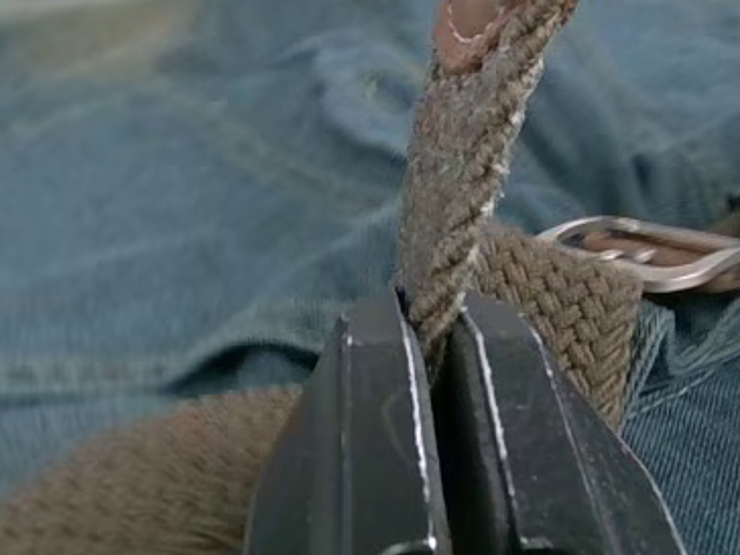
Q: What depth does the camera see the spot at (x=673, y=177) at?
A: 0.250 meters.
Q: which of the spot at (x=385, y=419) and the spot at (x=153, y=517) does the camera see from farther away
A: The spot at (x=153, y=517).
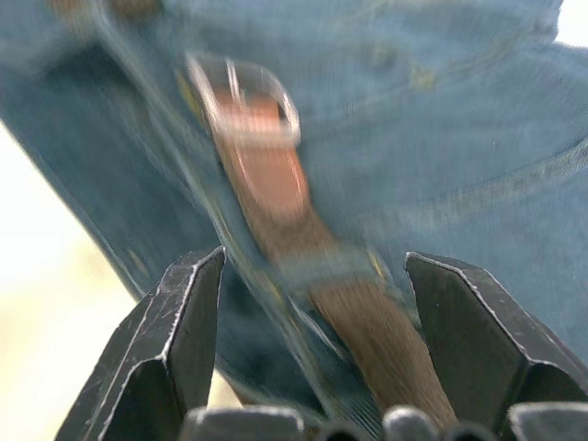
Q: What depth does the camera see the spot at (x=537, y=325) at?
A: 0.065 meters.
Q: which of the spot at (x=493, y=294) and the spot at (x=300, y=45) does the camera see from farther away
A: The spot at (x=300, y=45).
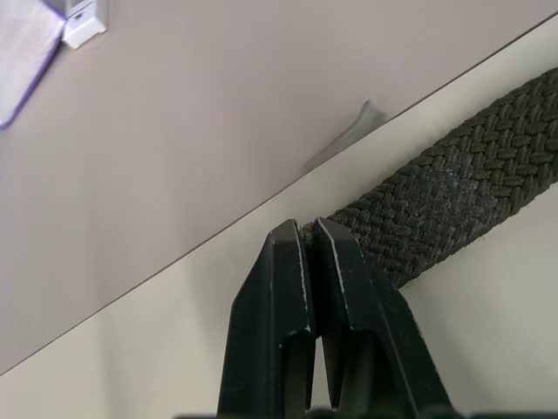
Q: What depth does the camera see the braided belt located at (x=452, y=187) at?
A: 0.098 meters.
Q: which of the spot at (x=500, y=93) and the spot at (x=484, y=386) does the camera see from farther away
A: The spot at (x=500, y=93).
